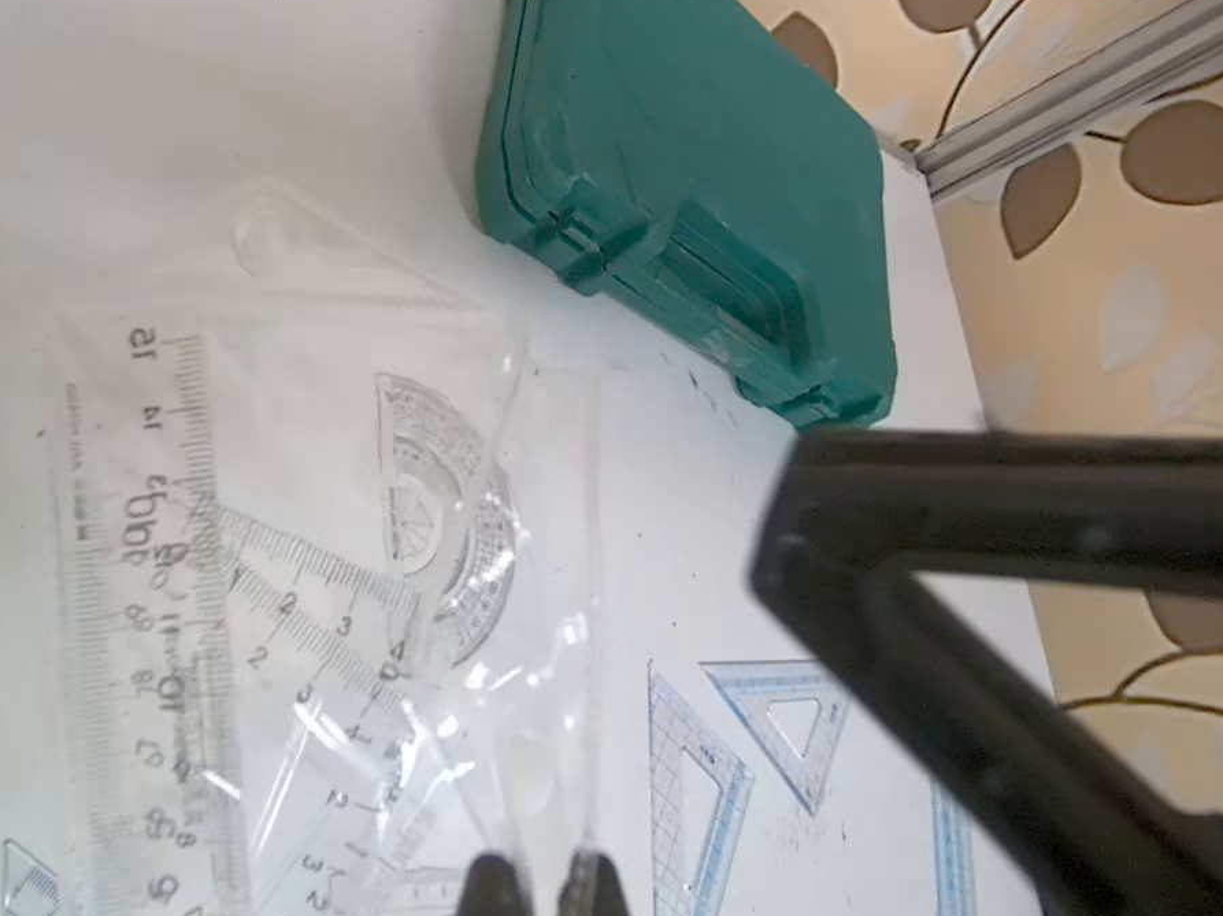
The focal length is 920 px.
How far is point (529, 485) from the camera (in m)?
0.362
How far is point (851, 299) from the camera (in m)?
0.465
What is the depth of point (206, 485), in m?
0.279
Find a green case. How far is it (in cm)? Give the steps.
Position in the image: (678, 166)
Endpoints: (506, 7), (892, 393)
Apparent size = sqrt((892 - 506)^2 + (393 - 7)^2) = 546 px
True size: about 25.6 cm
Depth = focal length * true size / apparent size = 920 * 25.6 / 546 = 43.1 cm
